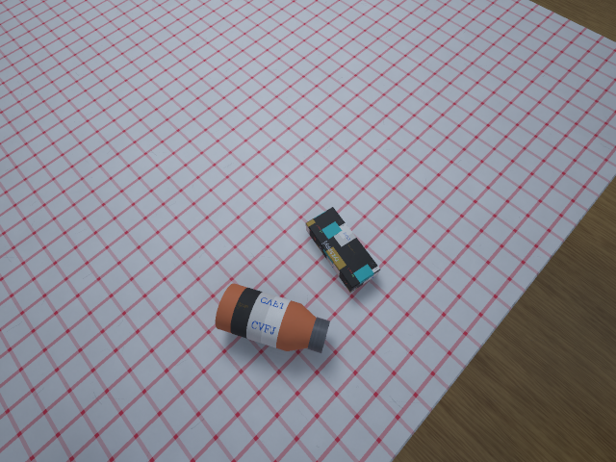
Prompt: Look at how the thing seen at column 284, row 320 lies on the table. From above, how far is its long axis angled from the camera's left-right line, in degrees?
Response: 17°

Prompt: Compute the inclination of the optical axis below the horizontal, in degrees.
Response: 67°

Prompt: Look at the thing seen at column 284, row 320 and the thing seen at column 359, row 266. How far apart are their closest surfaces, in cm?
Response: 4 cm

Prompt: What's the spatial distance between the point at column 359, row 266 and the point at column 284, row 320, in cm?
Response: 9 cm

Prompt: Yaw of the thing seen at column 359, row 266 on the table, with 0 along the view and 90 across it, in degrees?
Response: 28°

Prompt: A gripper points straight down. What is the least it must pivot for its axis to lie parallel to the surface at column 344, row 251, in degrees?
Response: 90°

